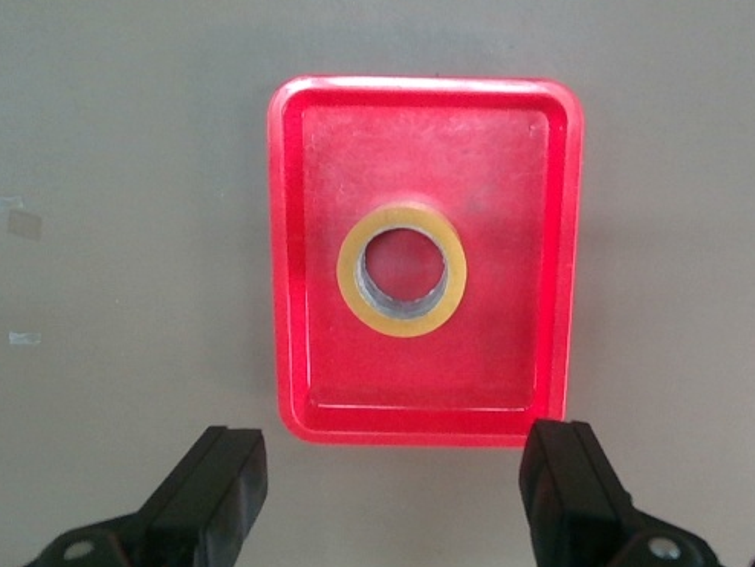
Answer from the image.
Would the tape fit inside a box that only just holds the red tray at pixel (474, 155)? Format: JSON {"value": "yes"}
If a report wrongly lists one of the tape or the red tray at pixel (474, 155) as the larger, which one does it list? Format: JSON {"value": "the tape"}
